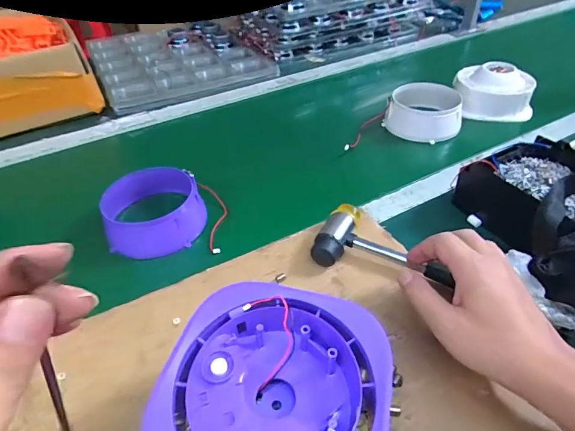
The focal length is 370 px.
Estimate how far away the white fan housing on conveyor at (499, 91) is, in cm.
66.2
